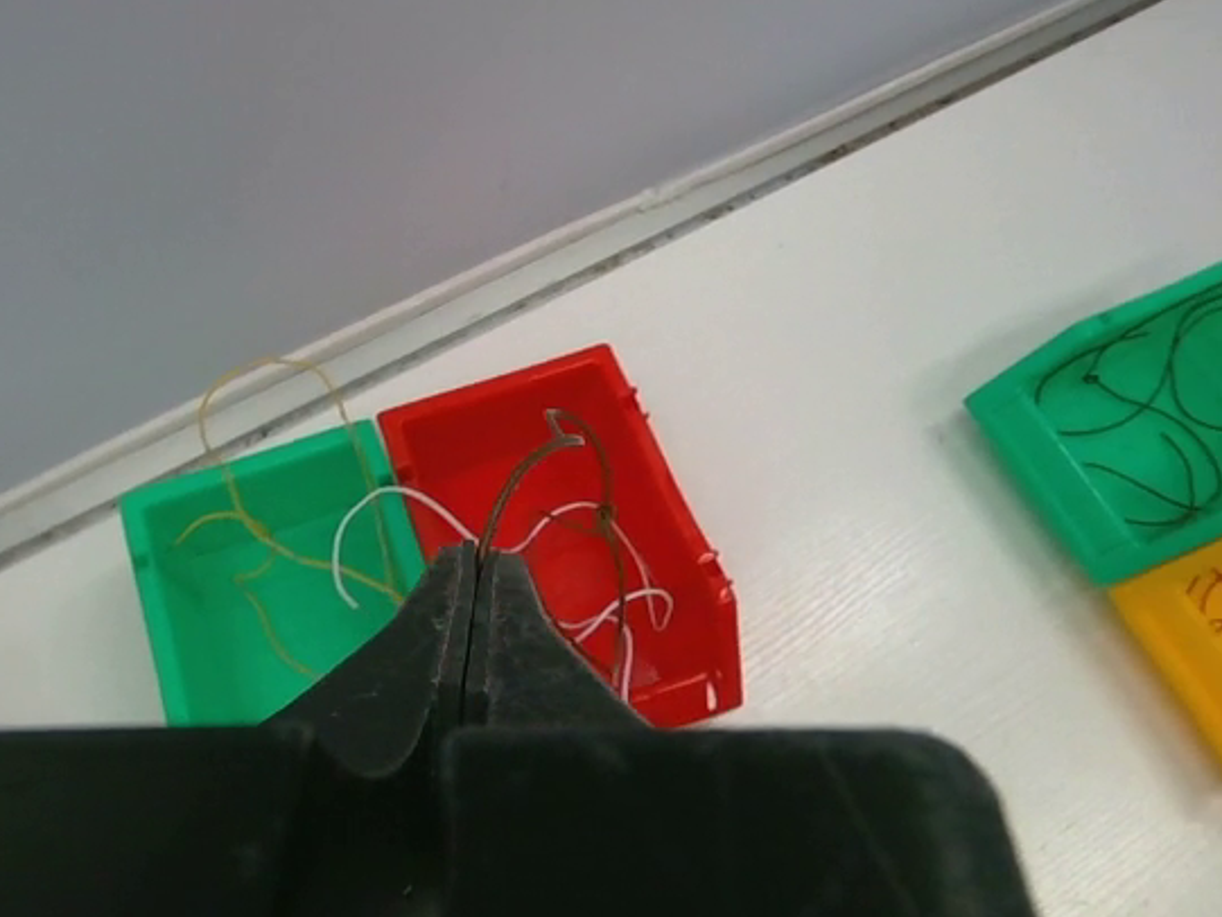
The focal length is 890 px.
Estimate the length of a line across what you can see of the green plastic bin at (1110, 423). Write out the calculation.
True span: about 12.2 cm
Edge pixels: (1093, 319), (1194, 548)
Apparent span = sqrt((1194 - 1093)^2 + (548 - 319)^2) = 250 px
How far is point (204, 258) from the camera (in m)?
0.424
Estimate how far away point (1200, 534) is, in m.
0.417
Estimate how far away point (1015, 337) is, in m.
0.539
